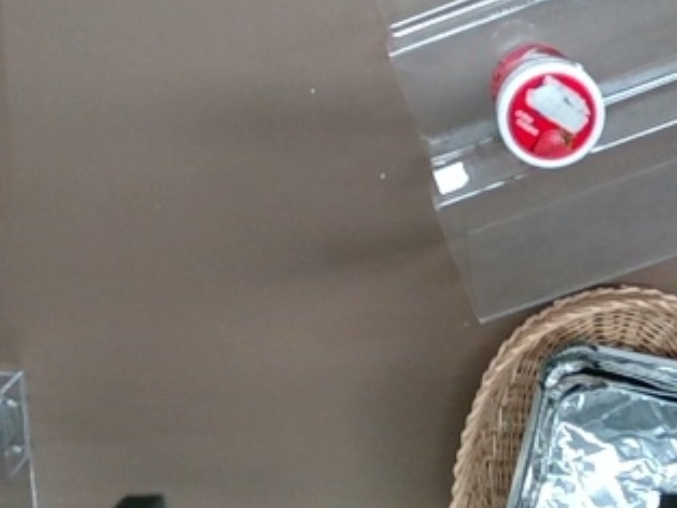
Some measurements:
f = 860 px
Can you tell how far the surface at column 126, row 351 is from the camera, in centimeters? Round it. about 67 centimeters
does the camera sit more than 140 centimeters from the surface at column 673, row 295 no
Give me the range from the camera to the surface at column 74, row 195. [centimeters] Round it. about 63 centimeters
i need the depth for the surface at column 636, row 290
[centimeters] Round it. about 60 centimeters
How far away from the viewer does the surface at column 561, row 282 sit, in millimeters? about 503 millimeters
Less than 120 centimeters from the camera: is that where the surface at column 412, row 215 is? yes
